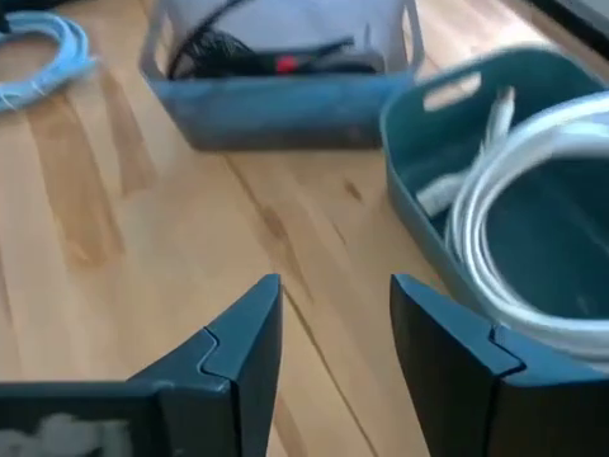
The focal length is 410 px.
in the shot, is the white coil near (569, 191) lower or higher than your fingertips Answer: In the shot, the white coil near (569, 191) appears higher than the fingertips.
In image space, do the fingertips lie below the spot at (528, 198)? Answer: Yes.
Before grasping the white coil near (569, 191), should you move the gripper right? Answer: yes
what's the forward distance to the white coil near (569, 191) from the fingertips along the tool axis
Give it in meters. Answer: 0.193 meters or so.
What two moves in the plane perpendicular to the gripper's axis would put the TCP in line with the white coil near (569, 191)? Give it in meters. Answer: You'd move 0.181 meters to the right and 0.024 meters down.
